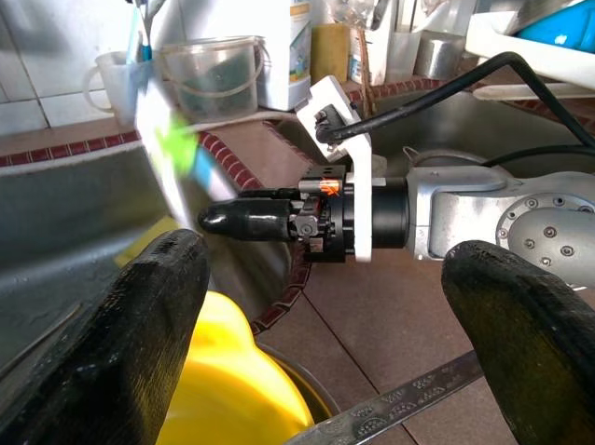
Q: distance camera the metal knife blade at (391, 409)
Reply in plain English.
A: Its depth is about 12.3 cm.
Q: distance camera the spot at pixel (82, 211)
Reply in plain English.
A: Its depth is about 46.8 cm.
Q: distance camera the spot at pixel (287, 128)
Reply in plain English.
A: Its depth is about 53.3 cm.
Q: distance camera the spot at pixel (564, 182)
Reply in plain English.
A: Its depth is about 19.6 cm.
